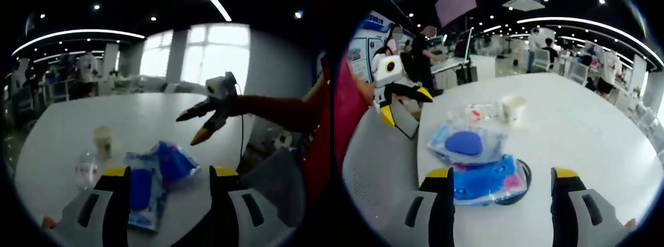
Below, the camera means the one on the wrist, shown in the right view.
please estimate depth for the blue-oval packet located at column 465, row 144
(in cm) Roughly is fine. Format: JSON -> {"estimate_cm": 26}
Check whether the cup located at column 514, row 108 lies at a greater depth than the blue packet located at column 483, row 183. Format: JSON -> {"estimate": true}
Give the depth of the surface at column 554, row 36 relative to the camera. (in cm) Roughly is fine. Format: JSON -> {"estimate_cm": 314}
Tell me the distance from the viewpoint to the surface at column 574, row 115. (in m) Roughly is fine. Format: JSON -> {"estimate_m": 0.39}
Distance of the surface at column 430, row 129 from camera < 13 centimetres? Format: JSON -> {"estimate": false}
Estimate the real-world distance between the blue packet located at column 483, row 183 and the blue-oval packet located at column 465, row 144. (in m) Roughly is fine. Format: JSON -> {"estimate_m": 0.13}
